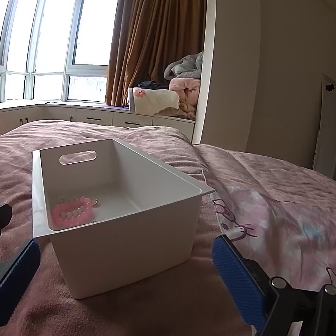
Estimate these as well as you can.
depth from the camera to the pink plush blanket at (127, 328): 0.15 m
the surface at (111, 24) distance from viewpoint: 2.08 m
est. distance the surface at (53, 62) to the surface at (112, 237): 2.81 m
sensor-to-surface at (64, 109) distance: 1.79 m
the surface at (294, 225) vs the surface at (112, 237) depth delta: 0.22 m
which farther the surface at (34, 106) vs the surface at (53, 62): the surface at (53, 62)
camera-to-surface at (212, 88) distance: 1.48 m
